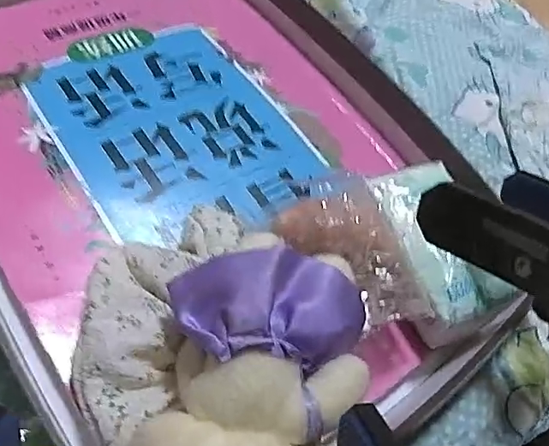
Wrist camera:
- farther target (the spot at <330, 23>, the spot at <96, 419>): the spot at <330, 23>
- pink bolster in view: no
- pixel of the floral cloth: <121, 326>
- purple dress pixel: <271, 303>
